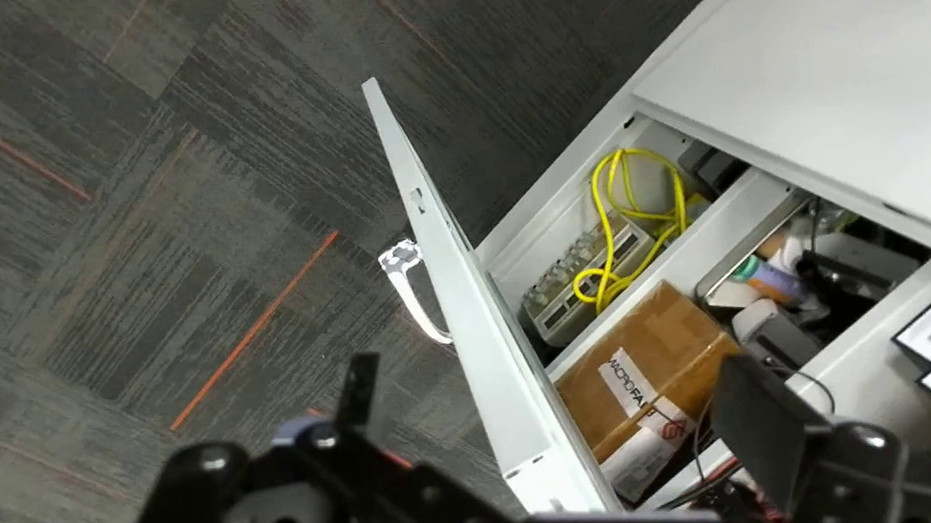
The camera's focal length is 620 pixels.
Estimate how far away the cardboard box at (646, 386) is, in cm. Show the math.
True size ≈ 19.4 cm
Edge pixels: (601, 340), (691, 432)
Size in pixels = √((691 - 601)² + (432 - 340)²) = 129 px
Depth = focal length · true size / size in pixels = 620 · 19.4 / 129 = 93.2 cm
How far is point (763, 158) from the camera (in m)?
0.793
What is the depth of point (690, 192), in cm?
122.5
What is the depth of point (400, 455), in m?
1.592
